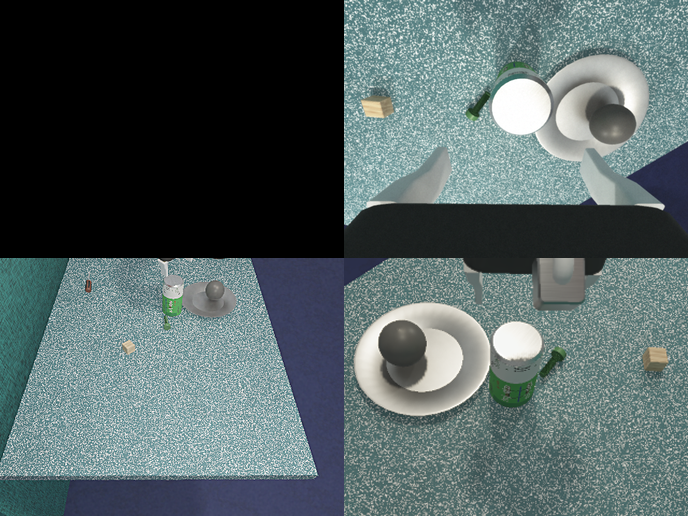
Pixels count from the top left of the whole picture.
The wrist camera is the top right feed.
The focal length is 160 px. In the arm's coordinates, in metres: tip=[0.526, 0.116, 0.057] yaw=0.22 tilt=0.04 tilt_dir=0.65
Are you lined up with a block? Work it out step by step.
Block: at (377, 106)
Spot straight below the gripper: (514, 125)
Offset right in the picture ≈ -0.210 m
Offset up in the picture ≈ -0.013 m (measured parallel to the ground, though from here the point appears above the landing spot)
Picture right, in the arm's axes = (cos(yaw), sin(yaw)) = (cos(0.22), sin(0.22)) = (0.976, 0.218)
Picture up, in the arm's axes = (-sin(yaw), cos(yaw)) = (-0.218, 0.976)
Move = offset right · picture right + offset up · picture up = -0.210 · (0.976, 0.218) + (-0.013) · (-0.218, 0.976) = (-0.202, -0.058) m
New position = tip + move = (0.526, 0.116) + (-0.202, -0.058) = (0.324, 0.058) m
Distance to move = √((-0.202)² + (-0.058)²) = 0.210 m
Lined up (within 0.02 m)? 0.210 ≥ 0.02, so no
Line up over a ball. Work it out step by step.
Ball: at (612, 124)
Spot straight below the gripper: (514, 125)
Offset right in the picture ≈ 0.146 m
Offset up in the picture ≈ -0.027 m
Picture right, in the arm's axes = (cos(yaw), sin(yaw)) = (cos(0.22), sin(0.22)) = (0.976, 0.218)
Picture up, in the arm's axes = (-sin(yaw), cos(yaw)) = (-0.218, 0.976)
Move = offset right · picture right + offset up · picture up = 0.146 · (0.976, 0.218) + (-0.027) · (-0.218, 0.976) = (0.148, 0.005) m
New position = tip + move = (0.526, 0.116) + (0.148, 0.005) = (0.674, 0.121) m
Distance to move = √(0.148² + 0.005²) = 0.148 m
Lined up before moving (within 0.02 m)? 0.148 ≥ 0.02, so no
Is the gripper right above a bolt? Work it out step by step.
Bolt: at (474, 111)
Spot straight below the gripper: (514, 125)
Offset right in the picture ≈ -0.064 m
Offset up in the picture ≈ -0.026 m (measured parallel to the ground, though from here the point appears above the landing spot)
Picture right, in the arm's axes = (cos(yaw), sin(yaw)) = (cos(0.22), sin(0.22)) = (0.976, 0.218)
Picture up, in the arm's axes = (-sin(yaw), cos(yaw)) = (-0.218, 0.976)
Move = offset right · picture right + offset up · picture up = -0.064 · (0.976, 0.218) + (-0.026) · (-0.218, 0.976) = (-0.057, -0.039) m
New position = tip + move = (0.526, 0.116) + (-0.057, -0.039) = (0.469, 0.077) m
Distance to move = √((-0.057)² + (-0.039)²) = 0.069 m
Lined up (within 0.02 m)? 0.069 ≥ 0.02, so no
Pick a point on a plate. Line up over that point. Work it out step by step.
Plate: at (586, 96)
Spot straight below the gripper: (514, 125)
Offset right in the picture ≈ 0.126 m
Offset up in the picture ≈ -0.004 m
Picture right, in the arm's axes = (cos(yaw), sin(yaw)) = (cos(0.22), sin(0.22)) = (0.976, 0.218)
Picture up, in the arm's axes = (-sin(yaw), cos(yaw)) = (-0.218, 0.976)
Move = offset right · picture right + offset up · picture up = 0.126 · (0.976, 0.218) + (-0.004) · (-0.218, 0.976) = (0.124, 0.024) m
New position = tip + move = (0.526, 0.116) + (0.124, 0.024) = (0.650, 0.140) m
Distance to move = √(0.124² + 0.024²) = 0.126 m
Lined up before moving (within 0.02 m)? 0.126 ≥ 0.02, so no
